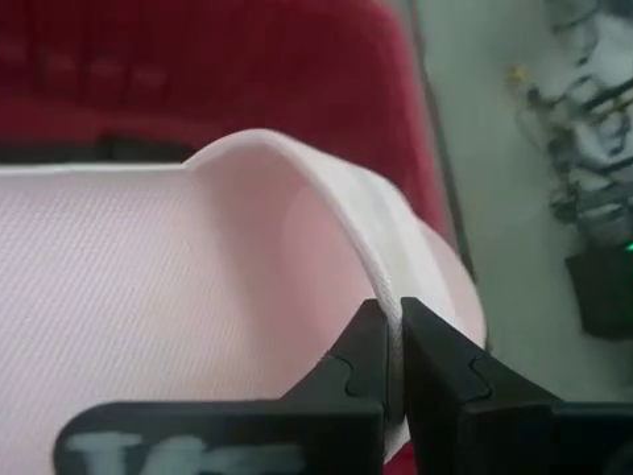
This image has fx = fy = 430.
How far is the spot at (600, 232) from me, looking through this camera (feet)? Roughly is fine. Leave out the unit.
8
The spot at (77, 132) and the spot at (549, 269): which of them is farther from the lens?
spot at (549, 269)
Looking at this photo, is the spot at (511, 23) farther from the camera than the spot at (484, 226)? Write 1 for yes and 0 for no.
1
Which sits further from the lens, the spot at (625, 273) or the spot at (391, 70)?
spot at (625, 273)
